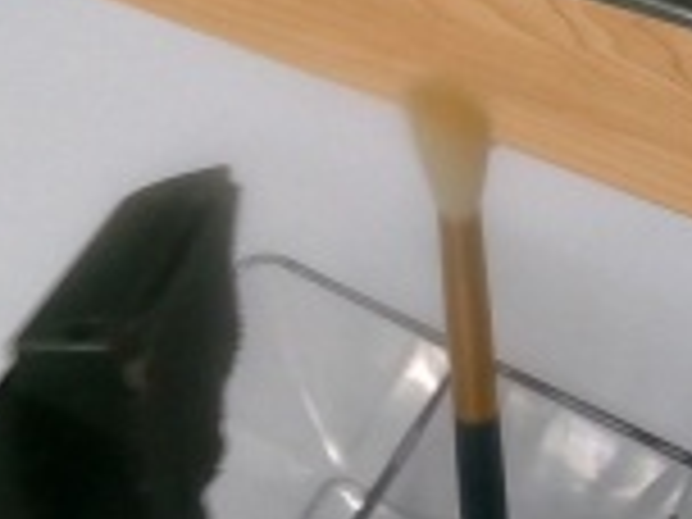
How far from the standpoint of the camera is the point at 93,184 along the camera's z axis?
334 mm

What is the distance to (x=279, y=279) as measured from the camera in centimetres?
30.2

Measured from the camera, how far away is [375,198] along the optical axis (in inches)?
12.38

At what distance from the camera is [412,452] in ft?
0.864

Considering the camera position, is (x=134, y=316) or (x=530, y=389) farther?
(x=530, y=389)

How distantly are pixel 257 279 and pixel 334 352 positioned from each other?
36 millimetres

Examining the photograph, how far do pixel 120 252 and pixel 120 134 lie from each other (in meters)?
0.274

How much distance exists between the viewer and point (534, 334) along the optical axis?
27.9 centimetres

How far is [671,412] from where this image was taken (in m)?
0.260

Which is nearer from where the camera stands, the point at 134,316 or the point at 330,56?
the point at 134,316

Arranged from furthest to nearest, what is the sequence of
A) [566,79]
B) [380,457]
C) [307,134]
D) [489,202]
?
[566,79] → [307,134] → [489,202] → [380,457]

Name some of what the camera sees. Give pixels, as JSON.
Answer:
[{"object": "paintbrush", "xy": [471, 339]}]

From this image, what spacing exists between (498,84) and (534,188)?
71 mm

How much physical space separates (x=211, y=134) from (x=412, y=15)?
0.103m

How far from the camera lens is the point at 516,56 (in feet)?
1.211

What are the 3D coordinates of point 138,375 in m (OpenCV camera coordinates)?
(-0.014, 0.008, 0.071)

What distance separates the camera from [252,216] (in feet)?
1.042

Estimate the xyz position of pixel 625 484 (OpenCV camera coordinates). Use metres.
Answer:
(0.070, 0.056, 0.249)
